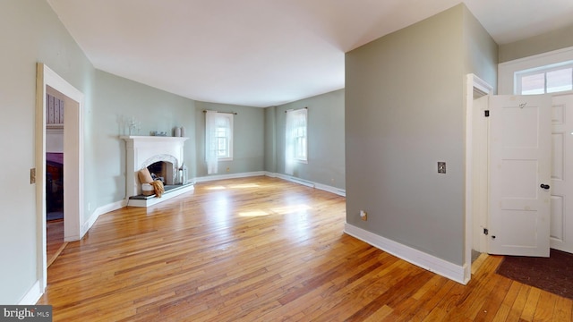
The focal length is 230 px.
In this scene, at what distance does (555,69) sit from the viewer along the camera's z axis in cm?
271

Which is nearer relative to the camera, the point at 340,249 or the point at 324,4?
the point at 324,4

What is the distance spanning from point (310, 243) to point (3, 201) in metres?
2.76

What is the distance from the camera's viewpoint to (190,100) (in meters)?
6.89

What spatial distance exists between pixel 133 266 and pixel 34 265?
2.46 ft

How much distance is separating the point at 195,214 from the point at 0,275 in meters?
2.73

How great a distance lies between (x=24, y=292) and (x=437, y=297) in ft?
10.8

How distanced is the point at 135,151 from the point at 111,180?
713 millimetres

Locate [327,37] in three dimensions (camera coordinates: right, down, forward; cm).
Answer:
(50, -153, 284)

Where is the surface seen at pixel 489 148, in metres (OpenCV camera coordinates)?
(2.37, -0.14, 2.69)

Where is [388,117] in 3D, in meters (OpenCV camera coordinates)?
(1.22, -0.52, 2.76)

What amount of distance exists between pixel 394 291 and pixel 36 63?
11.8 feet

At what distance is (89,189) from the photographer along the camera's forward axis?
11.7 ft

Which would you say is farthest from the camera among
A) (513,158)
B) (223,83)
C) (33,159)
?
(223,83)

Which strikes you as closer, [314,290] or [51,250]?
[314,290]

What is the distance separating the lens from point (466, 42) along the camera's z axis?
7.14 ft

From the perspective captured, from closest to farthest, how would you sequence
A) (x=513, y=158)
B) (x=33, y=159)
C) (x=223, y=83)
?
1. (x=33, y=159)
2. (x=513, y=158)
3. (x=223, y=83)

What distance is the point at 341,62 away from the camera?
12.2ft

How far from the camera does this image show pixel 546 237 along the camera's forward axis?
8.52ft

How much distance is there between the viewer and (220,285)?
2.11 metres

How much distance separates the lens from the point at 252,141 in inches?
338

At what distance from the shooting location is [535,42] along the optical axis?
2748mm

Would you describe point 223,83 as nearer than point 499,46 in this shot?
No
